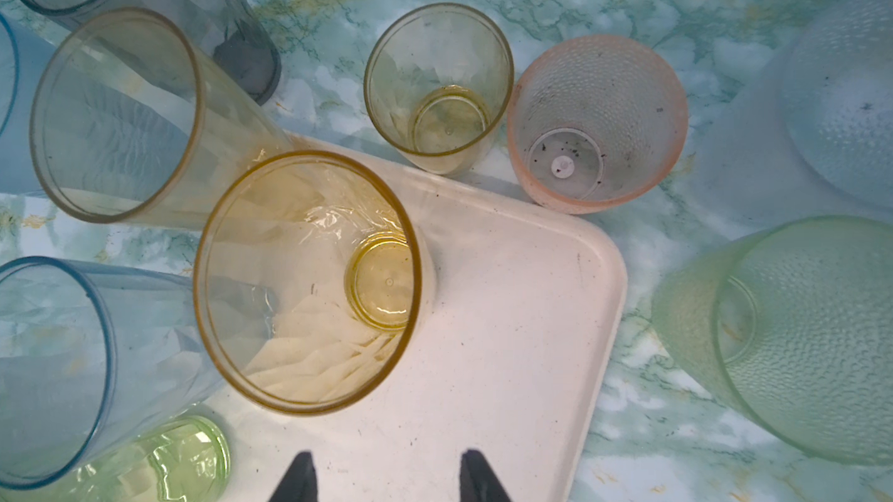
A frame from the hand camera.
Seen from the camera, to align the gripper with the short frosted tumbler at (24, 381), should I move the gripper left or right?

left

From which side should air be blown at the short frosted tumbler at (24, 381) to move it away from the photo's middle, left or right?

right

